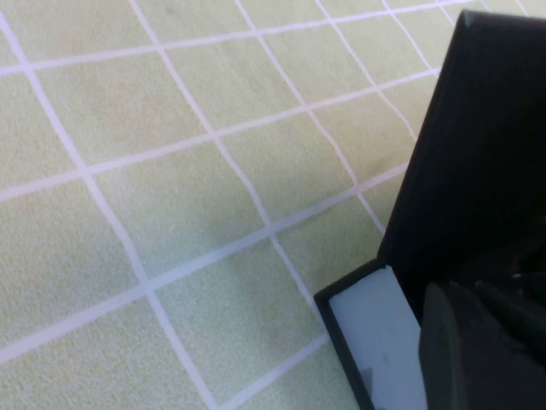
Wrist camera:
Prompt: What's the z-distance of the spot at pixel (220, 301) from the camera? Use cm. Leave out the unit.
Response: 15.5

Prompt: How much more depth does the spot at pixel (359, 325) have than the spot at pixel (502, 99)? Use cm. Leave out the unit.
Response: 3.3

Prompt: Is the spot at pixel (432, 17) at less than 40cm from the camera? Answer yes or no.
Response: yes

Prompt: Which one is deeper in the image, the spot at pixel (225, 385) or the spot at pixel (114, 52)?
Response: spot at pixel (114, 52)

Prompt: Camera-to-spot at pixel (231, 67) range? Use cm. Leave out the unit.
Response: 20.1

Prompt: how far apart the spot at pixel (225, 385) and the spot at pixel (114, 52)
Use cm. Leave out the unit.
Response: 11.7

